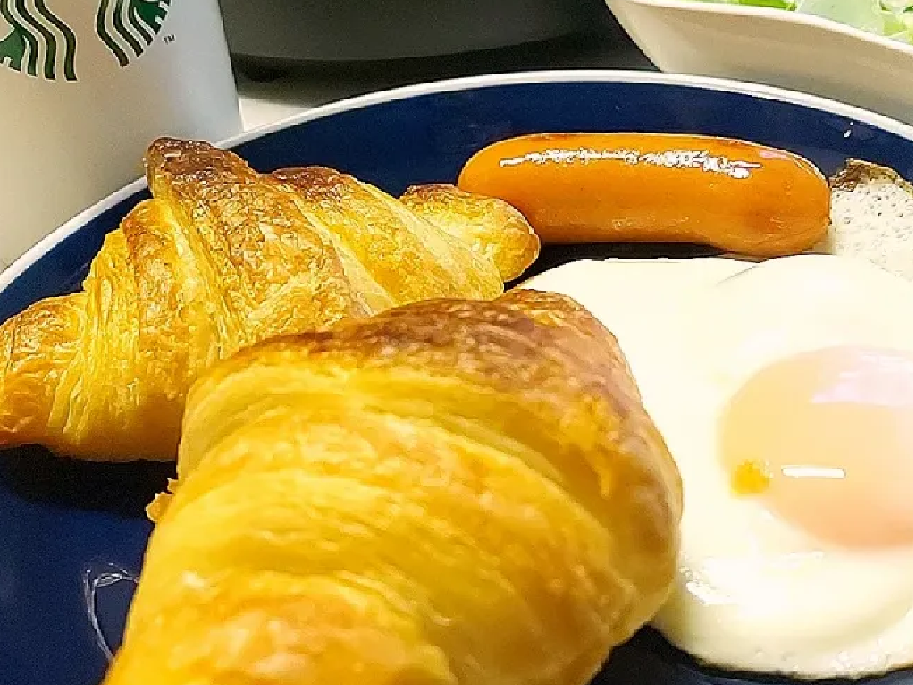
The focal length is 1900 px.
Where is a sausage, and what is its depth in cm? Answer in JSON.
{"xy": [656, 191], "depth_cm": 42.8}
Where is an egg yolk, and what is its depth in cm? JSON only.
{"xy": [857, 444], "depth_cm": 37.6}
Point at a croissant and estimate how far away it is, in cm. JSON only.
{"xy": [221, 294], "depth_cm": 38.4}
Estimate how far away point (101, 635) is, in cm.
35.9
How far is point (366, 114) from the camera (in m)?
0.456
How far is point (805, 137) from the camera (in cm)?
44.6
